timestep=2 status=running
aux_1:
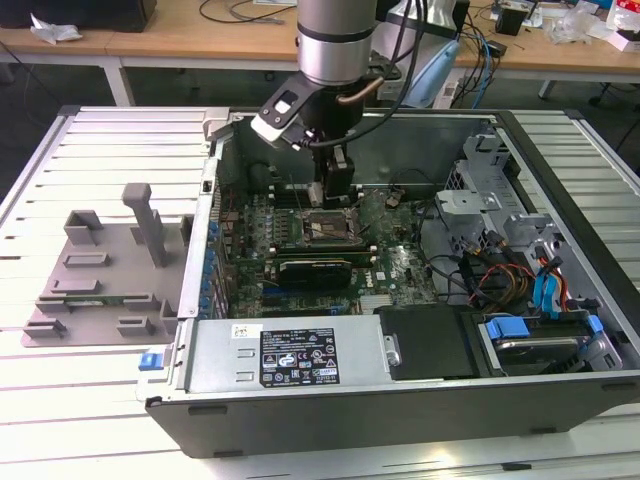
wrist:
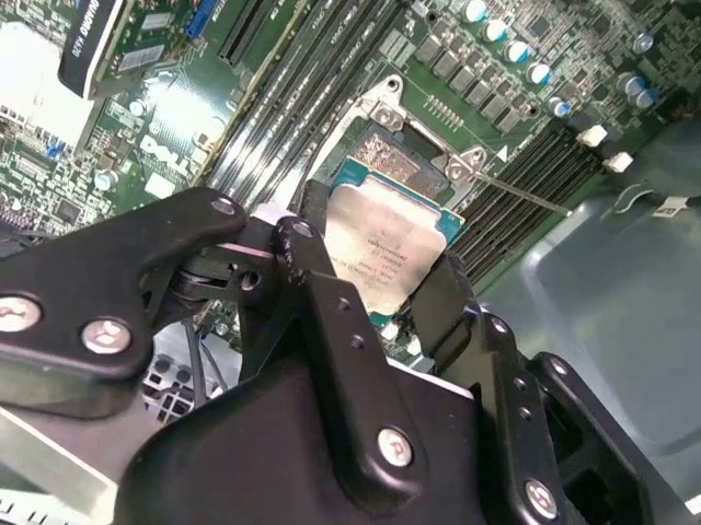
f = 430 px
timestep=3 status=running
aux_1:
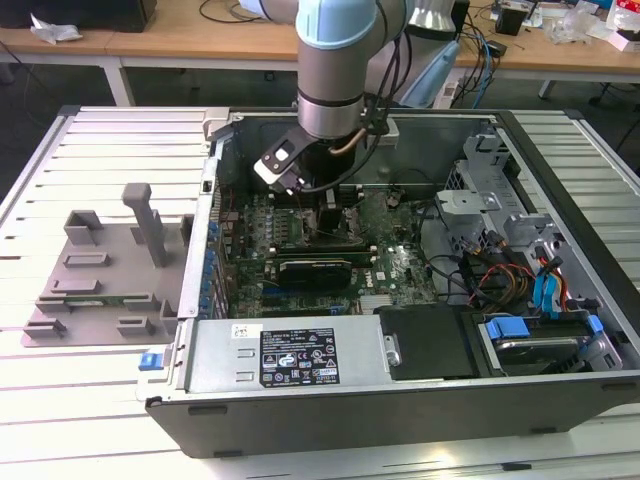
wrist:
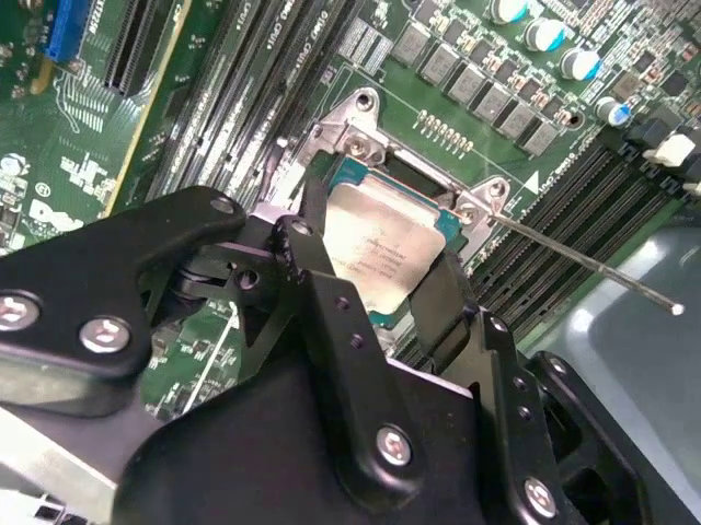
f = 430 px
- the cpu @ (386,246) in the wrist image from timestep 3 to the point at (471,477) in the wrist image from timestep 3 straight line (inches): 3
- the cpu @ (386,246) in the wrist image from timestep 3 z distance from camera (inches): 6
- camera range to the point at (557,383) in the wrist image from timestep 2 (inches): 4
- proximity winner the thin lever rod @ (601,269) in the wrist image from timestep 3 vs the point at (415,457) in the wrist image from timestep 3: point at (415,457) in the wrist image from timestep 3
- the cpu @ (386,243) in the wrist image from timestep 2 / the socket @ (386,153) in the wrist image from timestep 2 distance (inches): 4
